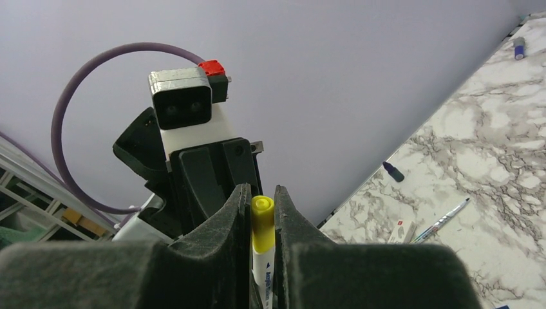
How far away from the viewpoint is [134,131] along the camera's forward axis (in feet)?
0.865

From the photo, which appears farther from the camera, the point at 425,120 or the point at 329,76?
the point at 425,120

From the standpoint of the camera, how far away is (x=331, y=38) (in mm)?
644

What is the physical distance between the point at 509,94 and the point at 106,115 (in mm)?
839

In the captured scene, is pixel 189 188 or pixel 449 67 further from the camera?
pixel 449 67

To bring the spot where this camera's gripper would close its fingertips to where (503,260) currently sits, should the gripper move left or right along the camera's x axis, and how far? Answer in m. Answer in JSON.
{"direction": "right", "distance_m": 0.305}

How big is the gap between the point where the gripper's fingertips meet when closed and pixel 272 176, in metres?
0.584

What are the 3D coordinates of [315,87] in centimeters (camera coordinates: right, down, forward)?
(9.9, -16.6, 67.3)

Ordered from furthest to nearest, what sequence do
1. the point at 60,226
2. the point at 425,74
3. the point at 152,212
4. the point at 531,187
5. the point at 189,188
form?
the point at 60,226 > the point at 425,74 > the point at 531,187 > the point at 152,212 > the point at 189,188

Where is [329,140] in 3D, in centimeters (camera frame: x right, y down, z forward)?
(14.2, -4.2, 71.8)

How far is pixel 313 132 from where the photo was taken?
0.707 metres

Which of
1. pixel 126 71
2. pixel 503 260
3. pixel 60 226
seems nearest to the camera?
pixel 503 260

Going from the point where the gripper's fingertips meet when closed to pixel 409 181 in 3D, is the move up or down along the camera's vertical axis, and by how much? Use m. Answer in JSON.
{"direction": "down", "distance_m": 0.034}

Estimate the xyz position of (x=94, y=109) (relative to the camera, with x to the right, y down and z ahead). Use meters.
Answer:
(-0.407, -0.106, 0.626)

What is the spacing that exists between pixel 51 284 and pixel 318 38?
2.246 feet

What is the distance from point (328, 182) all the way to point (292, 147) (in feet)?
0.466

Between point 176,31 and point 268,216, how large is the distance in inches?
23.41

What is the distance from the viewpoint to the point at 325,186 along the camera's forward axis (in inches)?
29.82

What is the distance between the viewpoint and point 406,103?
0.712 meters

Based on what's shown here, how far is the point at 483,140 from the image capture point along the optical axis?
0.505 metres

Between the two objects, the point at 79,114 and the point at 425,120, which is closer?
the point at 79,114

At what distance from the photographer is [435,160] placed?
565 mm

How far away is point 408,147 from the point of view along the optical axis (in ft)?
2.167

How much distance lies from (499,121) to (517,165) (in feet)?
0.380

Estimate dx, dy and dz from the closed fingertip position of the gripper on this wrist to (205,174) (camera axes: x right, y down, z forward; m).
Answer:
(-0.044, -0.005, 0.053)

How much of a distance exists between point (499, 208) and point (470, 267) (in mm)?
99

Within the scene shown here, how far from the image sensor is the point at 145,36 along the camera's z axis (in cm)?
59.7
